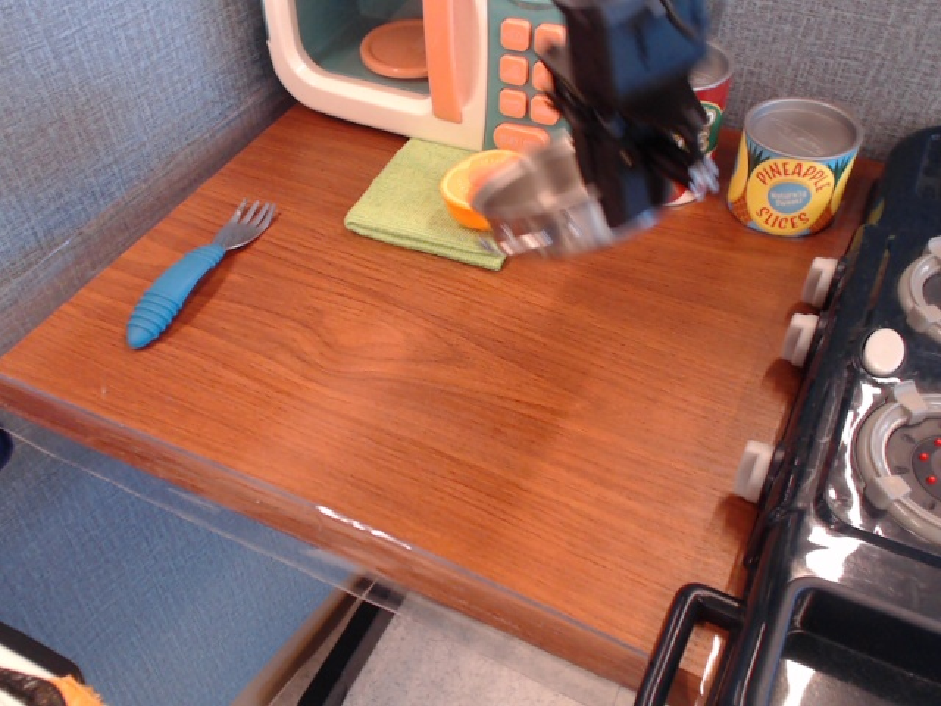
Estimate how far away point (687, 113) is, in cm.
32.5
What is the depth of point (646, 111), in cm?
33.2
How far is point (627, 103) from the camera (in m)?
0.34
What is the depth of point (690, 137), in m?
0.32
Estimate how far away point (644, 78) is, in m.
0.34
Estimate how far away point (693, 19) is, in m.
0.33
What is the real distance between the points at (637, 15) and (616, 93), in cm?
2.8
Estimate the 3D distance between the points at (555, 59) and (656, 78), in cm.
5.3
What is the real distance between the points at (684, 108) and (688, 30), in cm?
3.3
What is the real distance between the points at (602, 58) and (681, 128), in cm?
4.0
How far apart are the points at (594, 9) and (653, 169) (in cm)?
6.9
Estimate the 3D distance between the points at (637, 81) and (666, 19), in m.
0.02
